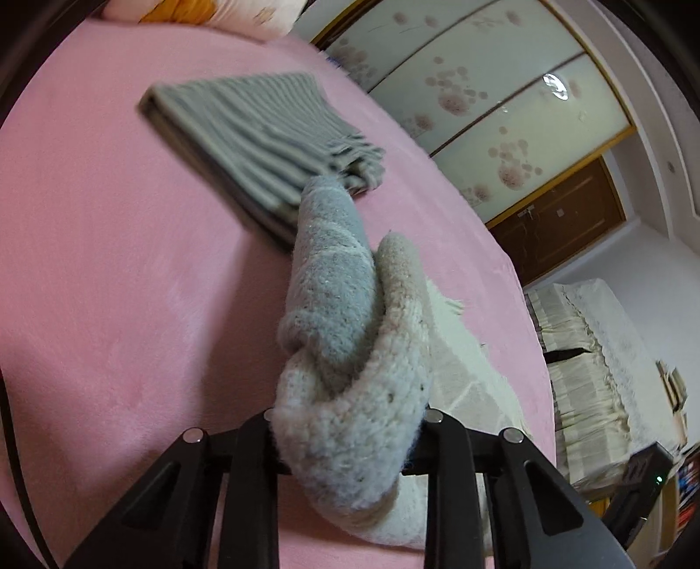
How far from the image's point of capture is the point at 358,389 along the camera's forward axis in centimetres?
7.1

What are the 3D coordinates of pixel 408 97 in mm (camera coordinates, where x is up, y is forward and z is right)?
(1477, 1548, 433)

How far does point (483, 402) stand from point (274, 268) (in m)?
0.213

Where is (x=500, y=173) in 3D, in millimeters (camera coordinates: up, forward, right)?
(939, 1654, 1141)

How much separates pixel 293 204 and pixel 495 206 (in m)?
2.125

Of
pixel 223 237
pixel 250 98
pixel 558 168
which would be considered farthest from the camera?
pixel 558 168

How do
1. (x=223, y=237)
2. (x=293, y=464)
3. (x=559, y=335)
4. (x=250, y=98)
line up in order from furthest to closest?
(x=559, y=335), (x=250, y=98), (x=223, y=237), (x=293, y=464)

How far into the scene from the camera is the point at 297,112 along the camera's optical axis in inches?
9.84

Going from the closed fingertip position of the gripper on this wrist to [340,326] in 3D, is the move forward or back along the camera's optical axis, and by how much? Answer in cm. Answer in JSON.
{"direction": "back", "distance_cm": 4.1}

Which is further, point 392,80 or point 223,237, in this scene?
point 392,80

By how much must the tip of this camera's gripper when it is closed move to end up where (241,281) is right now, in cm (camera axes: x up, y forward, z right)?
(4.5, 1.6, -6.2)

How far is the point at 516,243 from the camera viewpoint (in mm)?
2445

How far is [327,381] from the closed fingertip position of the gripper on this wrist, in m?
0.050

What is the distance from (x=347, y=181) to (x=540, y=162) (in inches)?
83.61

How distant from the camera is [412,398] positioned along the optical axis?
0.072 metres

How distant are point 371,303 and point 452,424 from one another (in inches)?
2.04

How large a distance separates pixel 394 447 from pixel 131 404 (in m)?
0.098

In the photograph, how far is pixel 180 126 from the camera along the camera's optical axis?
139 mm

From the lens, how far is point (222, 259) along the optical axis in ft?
0.469

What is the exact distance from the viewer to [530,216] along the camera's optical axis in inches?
87.76

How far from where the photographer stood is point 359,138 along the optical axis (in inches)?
12.74

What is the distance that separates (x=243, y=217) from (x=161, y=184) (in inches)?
2.47

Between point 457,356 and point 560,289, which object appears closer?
point 457,356

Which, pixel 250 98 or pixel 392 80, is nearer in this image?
pixel 250 98

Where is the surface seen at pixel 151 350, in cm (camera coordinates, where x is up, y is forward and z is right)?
(-2.3, 9.2, -8.5)

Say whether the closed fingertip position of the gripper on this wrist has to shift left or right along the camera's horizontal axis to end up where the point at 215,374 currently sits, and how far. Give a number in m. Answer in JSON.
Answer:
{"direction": "left", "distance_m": 0.062}

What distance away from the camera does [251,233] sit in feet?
0.551
